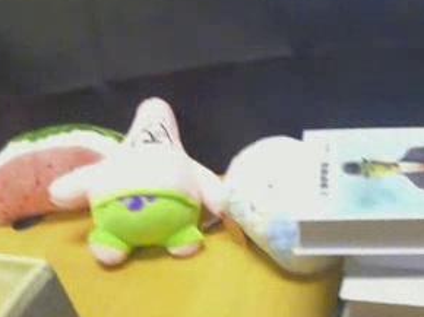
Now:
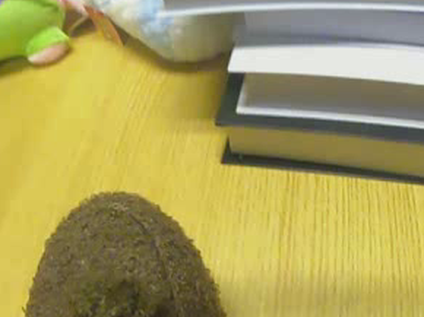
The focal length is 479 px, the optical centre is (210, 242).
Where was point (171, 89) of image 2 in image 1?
[287, 295]
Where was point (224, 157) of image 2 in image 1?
out of view
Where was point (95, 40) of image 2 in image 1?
[224, 240]
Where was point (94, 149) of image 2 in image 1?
out of view
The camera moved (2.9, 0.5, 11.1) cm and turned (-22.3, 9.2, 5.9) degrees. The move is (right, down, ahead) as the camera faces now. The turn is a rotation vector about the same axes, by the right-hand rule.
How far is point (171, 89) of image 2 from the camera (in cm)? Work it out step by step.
Match in image 1: (287, 295)
Lens distortion: too large to triangulate
Depth by eye ≈ 36.6 cm
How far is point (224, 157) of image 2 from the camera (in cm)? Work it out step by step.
Match in image 1: out of view, so can't triangulate
Depth by eye ≈ 31.7 cm
